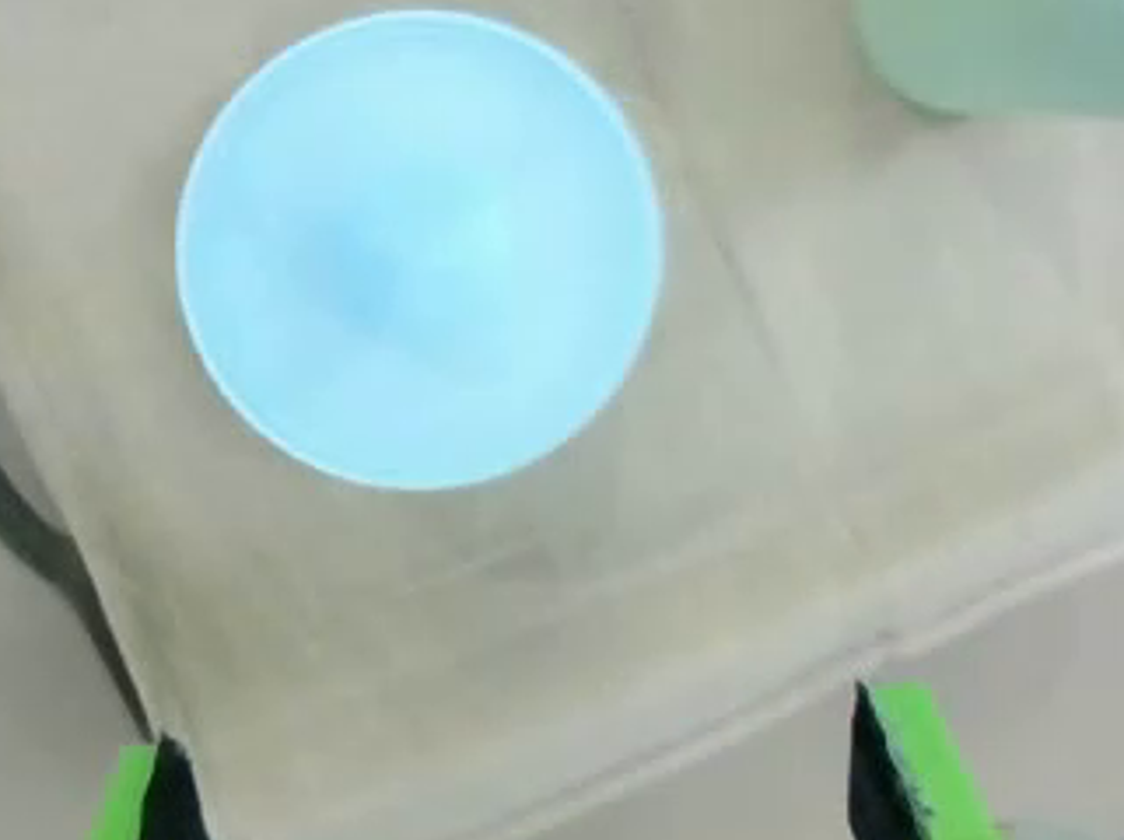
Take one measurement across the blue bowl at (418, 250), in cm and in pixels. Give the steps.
Actual span ≈ 12.2 cm
Edges: (420, 12), (420, 488)
Span in pixels = 488 − 12 = 476 px
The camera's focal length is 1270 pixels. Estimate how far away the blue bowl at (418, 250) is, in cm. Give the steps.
Depth = focal length × actual span / span in pixels = 1270 × 12.2 / 476 = 32.6 cm
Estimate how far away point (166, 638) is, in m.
0.344
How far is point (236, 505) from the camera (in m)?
0.341
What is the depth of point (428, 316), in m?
0.319
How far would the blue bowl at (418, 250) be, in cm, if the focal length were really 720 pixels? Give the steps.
Depth = focal length × actual span / span in pixels = 720 × 12.2 / 476 = 18.5 cm
